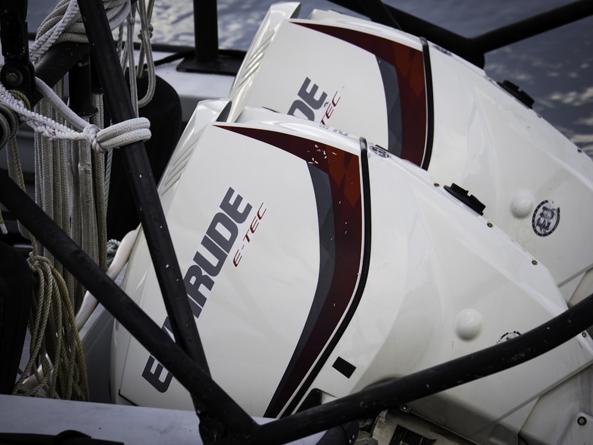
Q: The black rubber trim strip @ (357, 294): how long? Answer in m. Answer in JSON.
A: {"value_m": 0.55}
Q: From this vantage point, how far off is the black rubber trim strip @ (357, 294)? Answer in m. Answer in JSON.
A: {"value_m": 2.05}
